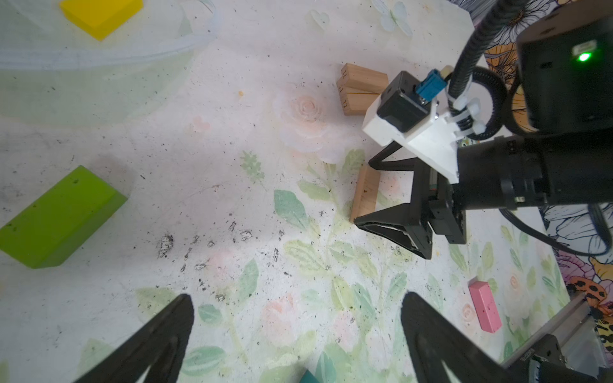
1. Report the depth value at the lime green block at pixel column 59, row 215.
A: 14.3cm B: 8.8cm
A
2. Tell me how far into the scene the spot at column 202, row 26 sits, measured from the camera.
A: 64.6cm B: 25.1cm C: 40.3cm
B
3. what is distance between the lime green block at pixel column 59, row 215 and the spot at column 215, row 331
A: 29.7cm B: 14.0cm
B
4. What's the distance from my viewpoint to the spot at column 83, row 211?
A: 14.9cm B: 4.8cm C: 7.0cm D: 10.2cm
A
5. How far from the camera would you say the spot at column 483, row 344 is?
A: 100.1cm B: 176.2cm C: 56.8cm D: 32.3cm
D
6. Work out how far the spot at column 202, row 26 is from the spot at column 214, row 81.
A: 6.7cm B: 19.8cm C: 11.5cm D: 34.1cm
A
